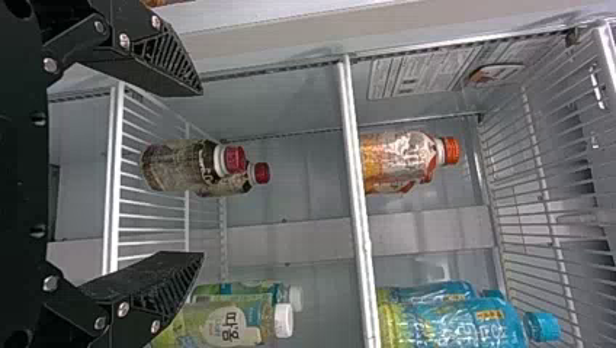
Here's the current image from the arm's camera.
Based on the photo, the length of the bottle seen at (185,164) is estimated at 5.1in.
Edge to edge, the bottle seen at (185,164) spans 2.5in.
